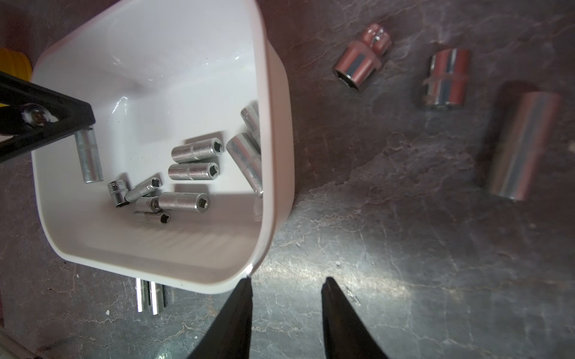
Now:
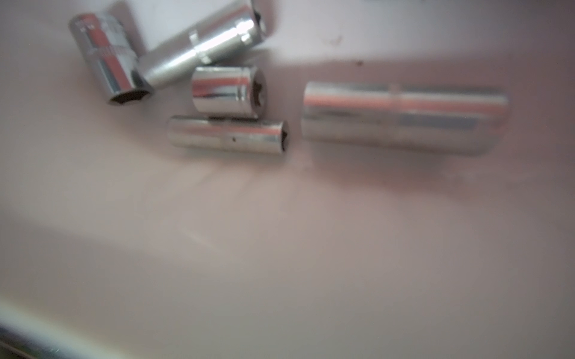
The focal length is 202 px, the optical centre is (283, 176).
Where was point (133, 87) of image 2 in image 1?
[124, 201]
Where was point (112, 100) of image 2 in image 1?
[117, 206]
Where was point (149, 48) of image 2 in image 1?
[132, 188]
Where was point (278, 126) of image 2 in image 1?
[164, 217]
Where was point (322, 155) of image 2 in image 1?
[179, 226]
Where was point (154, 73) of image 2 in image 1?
[129, 198]
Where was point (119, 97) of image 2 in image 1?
[119, 205]
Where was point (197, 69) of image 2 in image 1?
[140, 197]
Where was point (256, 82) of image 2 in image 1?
[157, 204]
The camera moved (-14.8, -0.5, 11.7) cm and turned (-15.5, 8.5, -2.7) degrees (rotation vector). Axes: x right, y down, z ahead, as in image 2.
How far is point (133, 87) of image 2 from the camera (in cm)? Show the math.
Match in image 1: (124, 201)
Lens distortion: small
With the camera's turn undone = (124, 201) rotated by (15.5, -8.5, 2.7) degrees = (67, 136)
Disparity in x = 67 - 133 = -66 px
Pixels from centre = 67 - 283 = -216 px
Depth = (focal length * move right - pixels from centre * move ahead) / disparity = (202 * (-14.8) - (-216) * 11.7) / (-66) = (-2989.6 - (-2527.2)) / (-66) = -462.4 / (-66) = 7.0 cm
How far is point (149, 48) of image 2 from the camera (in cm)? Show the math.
Match in image 1: (132, 188)
Lens distortion: small, but non-square pixels can throw off triangulation
Depth by eye ~ 7.8 cm
